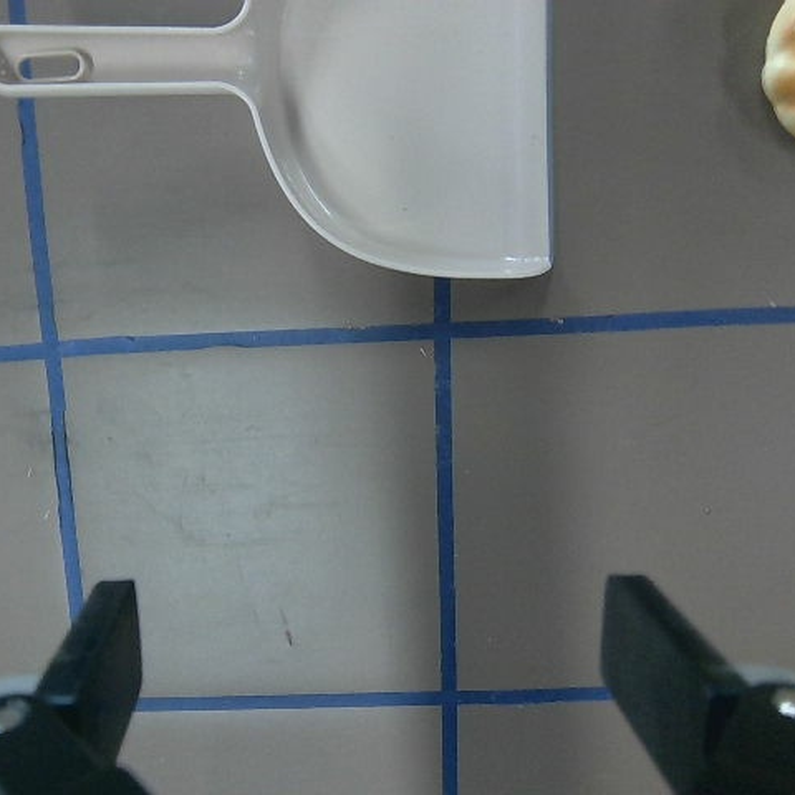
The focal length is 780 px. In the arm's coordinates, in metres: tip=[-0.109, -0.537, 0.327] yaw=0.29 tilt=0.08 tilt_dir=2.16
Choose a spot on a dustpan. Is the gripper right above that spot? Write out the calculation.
Dustpan: pixel (418, 134)
Where the gripper would land: (358, 390)
Gap right in the image ≈ 0.036 m
Gap up in the image ≈ 0.148 m
Image right, in the arm's axes = (cos(yaw), sin(yaw)) = (cos(0.29), sin(0.29)) = (0.958, 0.286)
Image up, in the arm's axes = (-sin(yaw), cos(yaw)) = (-0.286, 0.958)
Move = gap right * image right + gap up * image up = 0.036 * (0.958, 0.286) + 0.148 * (-0.286, 0.958) = (-0.008, 0.152) m
Target = tip + move = (-0.109, -0.537) + (-0.008, 0.152) = (-0.117, -0.385) m
Distance to move = sqrt((-0.008)^2 + 0.152^2) = 0.152 m
Lined up (within 0.02 m)? 0.152 >= 0.02, so no
